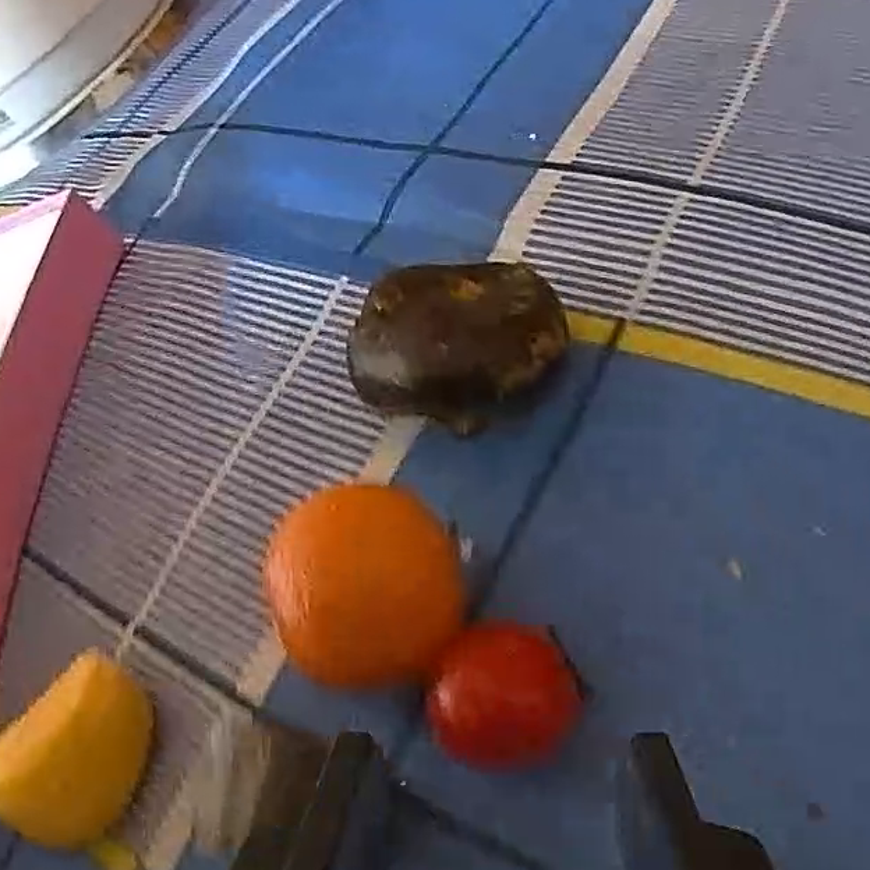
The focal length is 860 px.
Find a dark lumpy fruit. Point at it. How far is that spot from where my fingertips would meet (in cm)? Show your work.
Where the fingertips would meet: at (506, 764), depth ~ 12.9 cm
Dark lumpy fruit: at (459, 346), depth ~ 16.8 cm
Ahead = object depth - fingertip depth = 16.8 - 12.9 = 3.9 cm
Right of the fingertips ~ -0.9 cm
Down from the fingertips ~ -7.3 cm
Straight-line distance = sqrt(ahead**2 + right**2 + down**2) = sqrt(3.9**2 + (-0.9)**2 + (-7.3)**2) = 8.3 cm
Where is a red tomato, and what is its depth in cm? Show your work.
Pixel: (505, 692)
Edges: (427, 685), (583, 708)
Apparent span = sqrt((583 - 427)**2 + (708 - 685)**2) = 158 px
Physical span ~ 2.8 cm
Depth = focal length * physical span / apparent span = 860 * 2.8 / 158 = 15.2 cm
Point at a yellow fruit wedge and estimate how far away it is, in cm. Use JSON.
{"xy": [66, 754], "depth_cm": 16.1}
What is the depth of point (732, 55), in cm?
22.0
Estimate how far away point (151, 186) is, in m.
0.276
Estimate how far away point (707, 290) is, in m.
0.189
